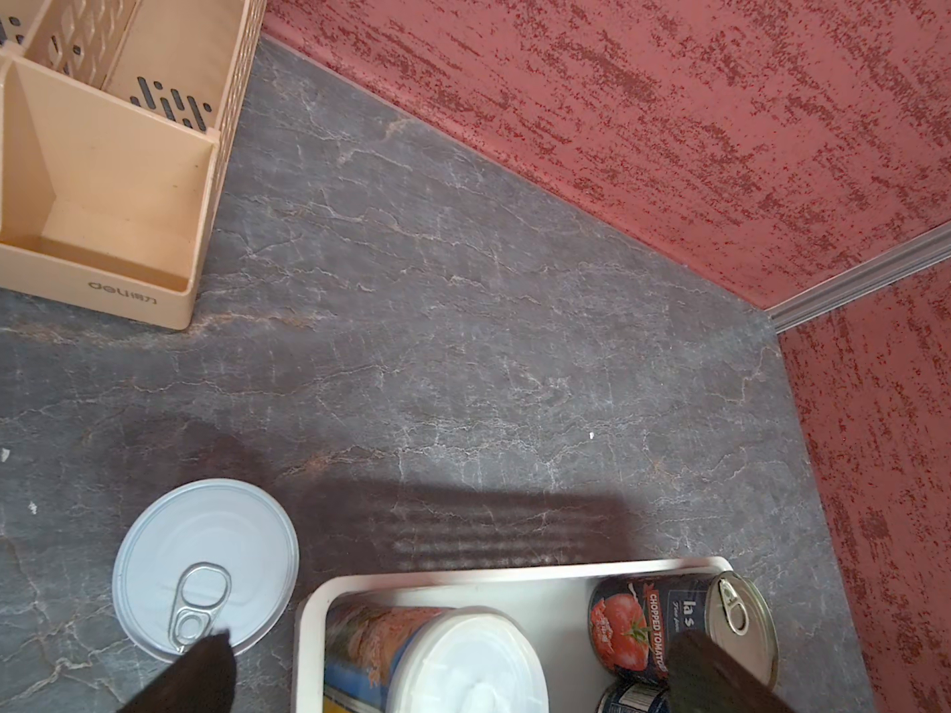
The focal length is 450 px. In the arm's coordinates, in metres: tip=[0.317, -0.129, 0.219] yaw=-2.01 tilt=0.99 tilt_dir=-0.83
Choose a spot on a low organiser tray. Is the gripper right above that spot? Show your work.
Low organiser tray: at (24, 132)
Spot straight below the gripper: (302, 631)
Gap right in the picture ≈ -0.155 m
Gap up in the picture ≈ 0.206 m
Picture right, in the arm's axes = (cos(yaw), sin(yaw)) = (cos(-2.01), sin(-2.01)) = (-0.425, -0.905)
Picture up, in the arm's axes = (-sin(yaw), cos(yaw)) = (0.905, -0.425)
Move = gap right * picture right + gap up * picture up = -0.155 * (-0.425, -0.905) + 0.206 * (0.905, -0.425) = (0.252, 0.053) m
Target = tip + move = (0.317, -0.129) + (0.252, 0.053) = (0.569, -0.076) m
Length of the move = sqrt(0.252^2 + 0.053^2) = 0.258 m
Lined up (within 0.02 m)? 0.258 >= 0.02, so no
